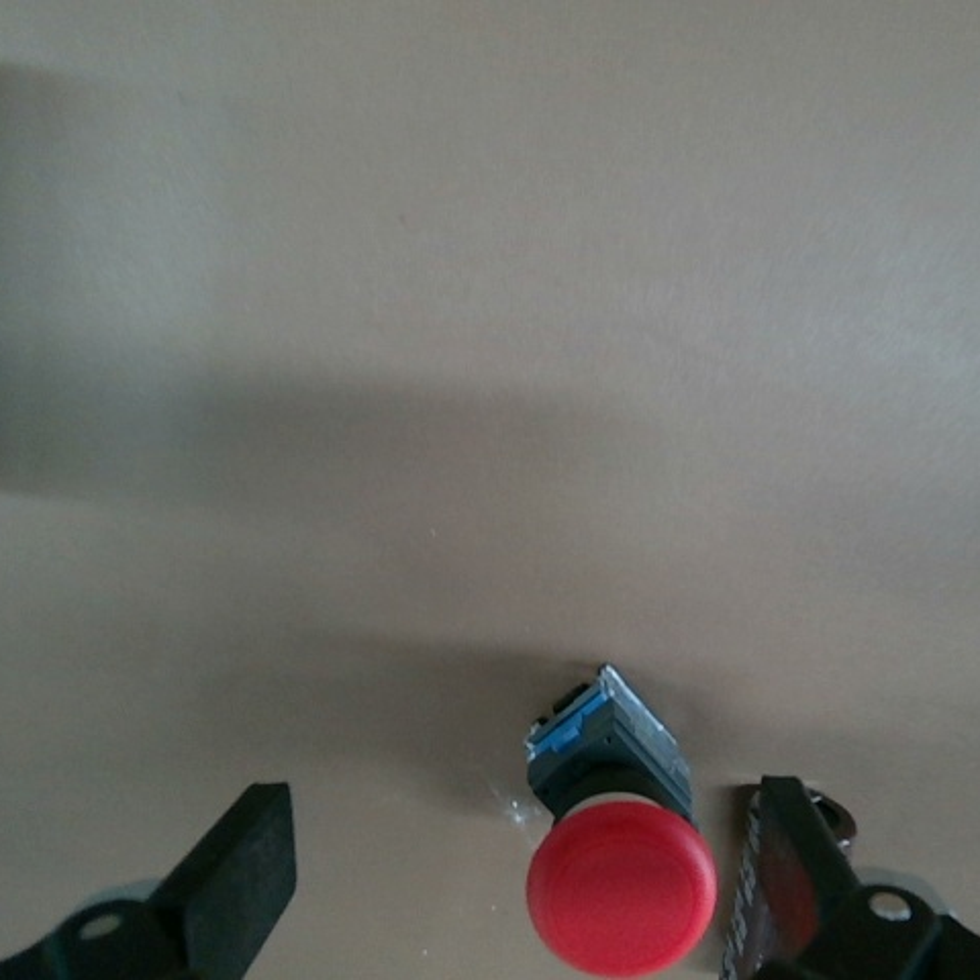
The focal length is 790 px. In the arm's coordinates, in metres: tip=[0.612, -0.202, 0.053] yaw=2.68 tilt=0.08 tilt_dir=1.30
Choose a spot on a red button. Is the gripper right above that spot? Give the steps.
Red button: at (619, 880)
Where the gripper would land: (540, 677)
Offset right in the image ≈ 0.018 m
Offset up in the image ≈ -0.011 m
Image right, in the arm's axes = (cos(yaw), sin(yaw)) = (cos(2.68), sin(2.68)) = (-0.895, 0.445)
Image up, in the arm's axes = (-sin(yaw), cos(yaw)) = (-0.445, -0.895)
Move = offset right × image right + offset up × image up = 0.018 × (-0.895, 0.445) + (-0.011) × (-0.445, -0.895) = (-0.011, 0.018) m
Target = tip + move = (0.612, -0.202) + (-0.011, 0.018) = (0.601, -0.184) m
Length of the move = √((-0.011)² + 0.018²) = 0.021 m
Lined up (within 0.02 m)? 0.021 ≥ 0.02, so no
